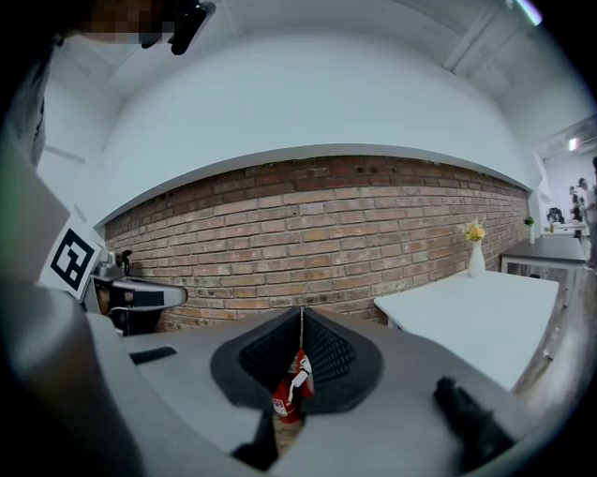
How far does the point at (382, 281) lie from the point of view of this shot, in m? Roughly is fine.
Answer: About 0.61 m from the camera.
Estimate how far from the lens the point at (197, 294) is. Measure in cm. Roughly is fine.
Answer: Its depth is about 66 cm.
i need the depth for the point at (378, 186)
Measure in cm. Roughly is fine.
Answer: It's about 62 cm away.
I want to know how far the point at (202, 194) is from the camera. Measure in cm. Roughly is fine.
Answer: It's about 67 cm away.
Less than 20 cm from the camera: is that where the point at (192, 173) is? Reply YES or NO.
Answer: NO
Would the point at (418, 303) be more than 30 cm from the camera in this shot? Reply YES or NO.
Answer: YES
